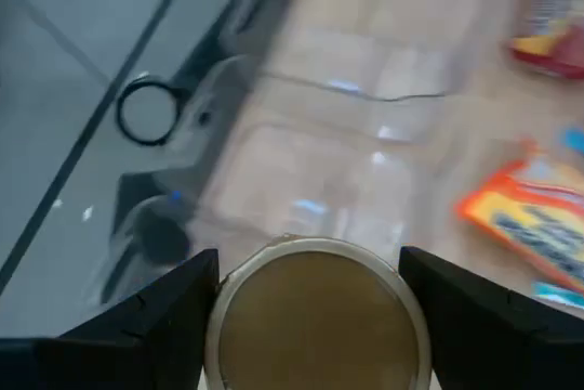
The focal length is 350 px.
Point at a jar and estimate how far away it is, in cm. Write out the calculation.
Pixel: (315, 314)
Endpoints: (211, 313), (422, 313)
Apparent size = 422 − 211 = 211 px
True size ≈ 5.4 cm
Distance = focal length × true size ÷ apparent size = 350 × 5.4 ÷ 211 = 9.0 cm
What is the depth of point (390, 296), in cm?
8.9
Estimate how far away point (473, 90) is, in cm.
42.2
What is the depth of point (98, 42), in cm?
185.3
